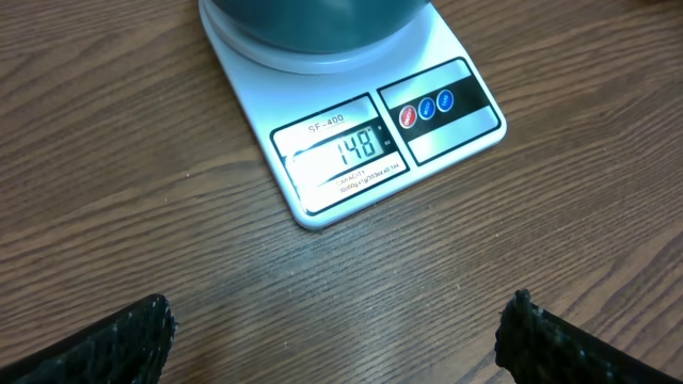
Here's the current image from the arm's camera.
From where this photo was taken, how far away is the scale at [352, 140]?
20.9 centimetres

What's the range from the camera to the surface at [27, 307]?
18.1 centimetres

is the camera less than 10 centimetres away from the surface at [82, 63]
No

